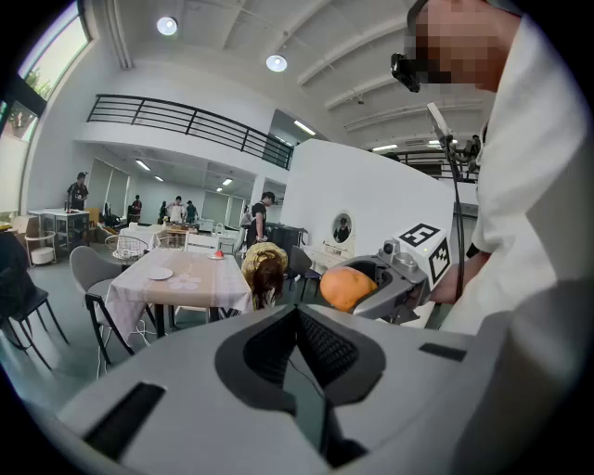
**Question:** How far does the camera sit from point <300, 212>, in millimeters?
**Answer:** 3544 mm

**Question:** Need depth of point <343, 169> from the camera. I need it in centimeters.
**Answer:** 267.9 cm

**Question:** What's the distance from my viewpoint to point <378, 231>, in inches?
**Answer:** 82.8 in

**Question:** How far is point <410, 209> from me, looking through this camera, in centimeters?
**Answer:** 176.5 cm

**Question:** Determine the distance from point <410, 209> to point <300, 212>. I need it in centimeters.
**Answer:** 242.6 cm

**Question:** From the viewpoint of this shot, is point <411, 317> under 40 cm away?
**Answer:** Yes

